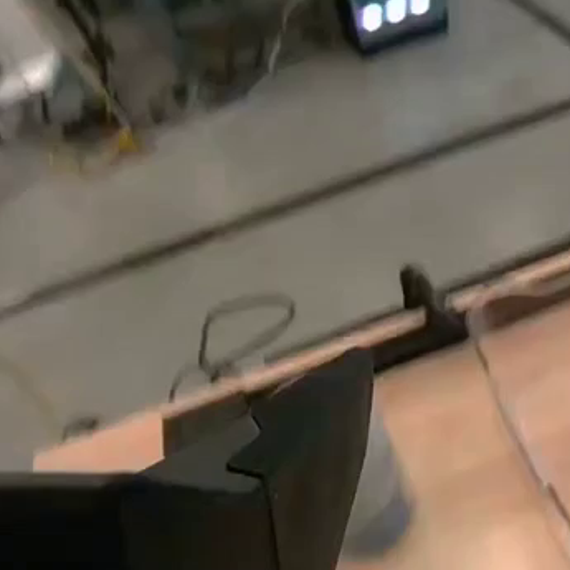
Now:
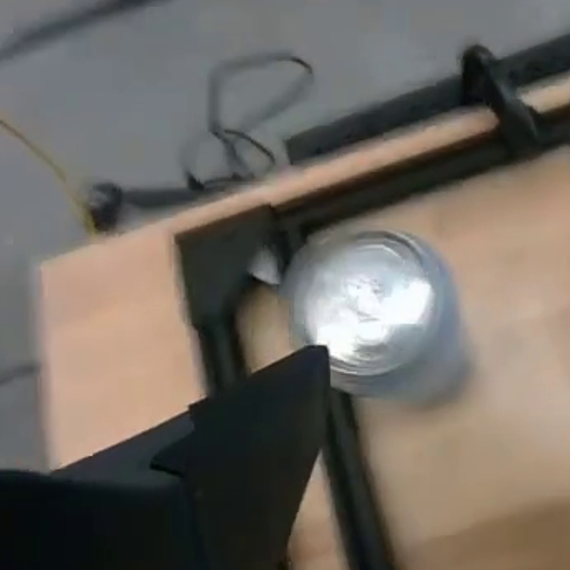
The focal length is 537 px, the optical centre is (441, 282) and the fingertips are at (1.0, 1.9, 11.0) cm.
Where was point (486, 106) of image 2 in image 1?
[420, 310]
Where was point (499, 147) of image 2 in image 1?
[430, 338]
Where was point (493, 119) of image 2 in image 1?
[423, 319]
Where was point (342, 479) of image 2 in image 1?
out of view
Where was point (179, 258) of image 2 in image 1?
[162, 437]
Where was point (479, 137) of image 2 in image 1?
[413, 332]
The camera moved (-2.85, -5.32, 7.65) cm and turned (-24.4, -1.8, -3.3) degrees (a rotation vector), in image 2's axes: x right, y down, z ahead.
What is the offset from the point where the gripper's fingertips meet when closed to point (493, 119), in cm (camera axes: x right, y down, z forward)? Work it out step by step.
Match in image 1: (423, 319)
Lens distortion: small
Corrected for the turn = (423, 319) rotated by (24.4, 1.8, 3.3) degrees = (444, 81)
Disparity in x = 444 - 493 = -49 px
Pixels from centre = 444 - 441 = 3 px
Depth = (focal length * move right - pixels from centre * move ahead) / disparity = (537 * (-2.85) - 3 * 7.65) / (-49) = (-1530.45 - 22.95) / (-49) = -1553.4 / (-49) = 31.7 cm
Right of the camera = (x - centre x) * depth / focal length = (493 - 441) * 31.7 / 537 = 3.1 cm
Down from the camera = (y - centre y) * depth / focal length = (119 - 282) * 31.7 / 537 = -9.6 cm
Offset = (right, down, depth) - fingertips = (3.1, -9.6, 31.7) - (1.0, 1.9, 11.0) = (2.1, -11.5, 20.7) cm
Between the fingers? no
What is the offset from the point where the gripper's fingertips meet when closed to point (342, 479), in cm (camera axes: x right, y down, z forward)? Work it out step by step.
Match in image 1: out of view, so can't triangulate
Estimated depth ≈ 28.4 cm
Right of the camera = (x - centre x) * depth / focal length = (342 - 441) * 28.4 / 537 = -5.2 cm
Down from the camera = (y - centre y) * depth / focal length = (479 - 282) * 28.4 / 537 = 10.4 cm
Offset = (right, down, depth) - fingertips = (-5.2, 10.4, 28.4) - (1.0, 1.9, 11.0) = (-6.2, 8.5, 17.4) cm
Between the fingers? no
